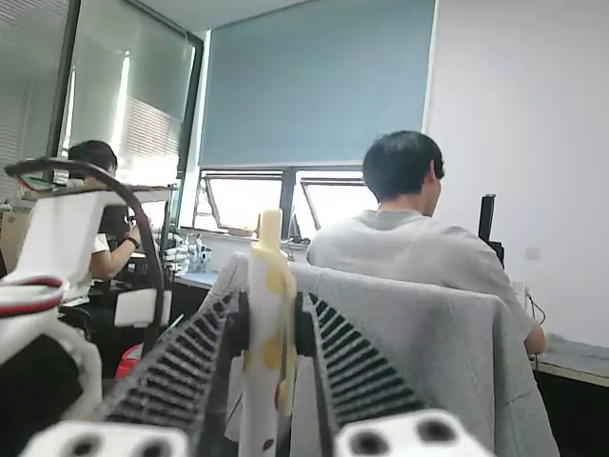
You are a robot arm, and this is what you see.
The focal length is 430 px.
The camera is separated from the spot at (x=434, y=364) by 52 cm.
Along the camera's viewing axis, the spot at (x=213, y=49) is 324 cm out.
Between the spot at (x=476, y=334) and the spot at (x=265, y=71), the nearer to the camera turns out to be the spot at (x=476, y=334).
